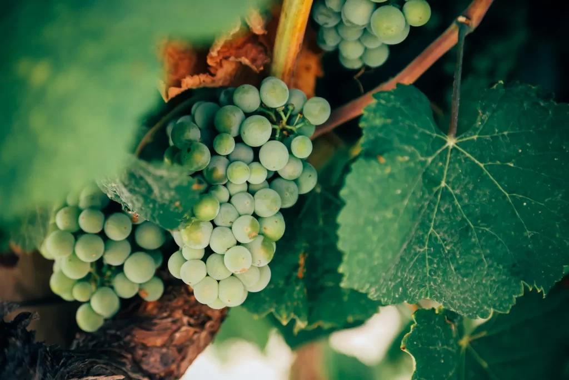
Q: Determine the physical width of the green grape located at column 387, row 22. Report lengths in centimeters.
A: I'd estimate 1.4 cm.
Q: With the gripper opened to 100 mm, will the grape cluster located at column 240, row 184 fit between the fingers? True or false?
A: True.
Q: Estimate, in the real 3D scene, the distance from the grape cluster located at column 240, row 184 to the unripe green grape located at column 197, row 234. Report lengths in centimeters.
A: That's roughly 2.7 cm.
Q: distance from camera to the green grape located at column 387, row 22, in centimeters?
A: Estimated at 26.7 cm.
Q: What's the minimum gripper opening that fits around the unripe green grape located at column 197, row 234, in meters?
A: My estimate is 0.013 m.
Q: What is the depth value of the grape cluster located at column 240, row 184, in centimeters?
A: Approximately 25.8 cm.
